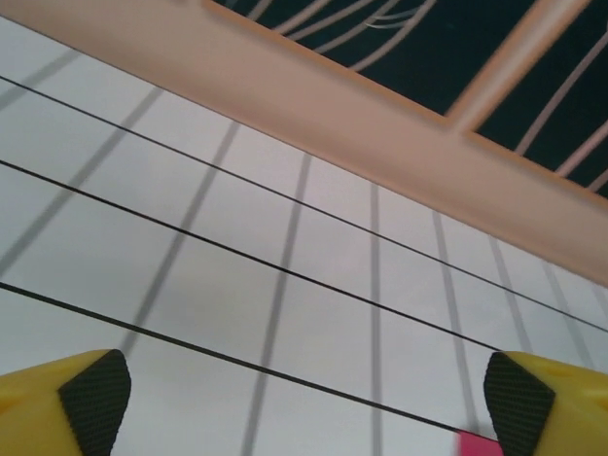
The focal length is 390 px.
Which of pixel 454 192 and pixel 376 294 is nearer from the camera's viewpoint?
pixel 376 294

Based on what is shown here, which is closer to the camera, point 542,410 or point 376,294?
point 542,410

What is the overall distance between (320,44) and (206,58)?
0.447ft

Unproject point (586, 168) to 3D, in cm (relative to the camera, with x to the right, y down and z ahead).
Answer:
(37.6, -7.9, 51.0)

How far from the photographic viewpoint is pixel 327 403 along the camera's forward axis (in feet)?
0.978

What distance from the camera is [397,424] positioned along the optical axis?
0.312m

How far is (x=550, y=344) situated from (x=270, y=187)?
0.384 metres

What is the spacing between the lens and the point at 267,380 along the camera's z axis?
29.0 centimetres

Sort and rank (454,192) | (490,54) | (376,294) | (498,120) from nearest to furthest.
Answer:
(376,294) < (490,54) < (498,120) < (454,192)

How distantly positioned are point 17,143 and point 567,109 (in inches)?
22.98

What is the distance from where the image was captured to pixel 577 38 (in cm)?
40.3

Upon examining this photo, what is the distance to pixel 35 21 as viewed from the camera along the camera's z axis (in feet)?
1.438

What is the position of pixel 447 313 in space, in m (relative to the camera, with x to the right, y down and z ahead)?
(0.157, 0.094, 0.421)

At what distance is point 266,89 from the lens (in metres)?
0.475

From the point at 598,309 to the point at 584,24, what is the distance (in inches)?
15.62

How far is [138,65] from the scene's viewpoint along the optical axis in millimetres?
464

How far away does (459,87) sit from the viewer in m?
0.453

